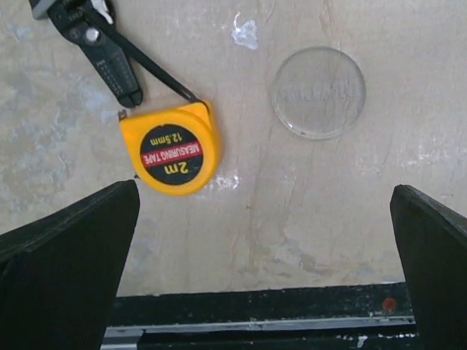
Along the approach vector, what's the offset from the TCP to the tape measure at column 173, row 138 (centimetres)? 8.5 centimetres
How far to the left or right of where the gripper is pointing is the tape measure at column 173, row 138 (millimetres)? left 61 millimetres
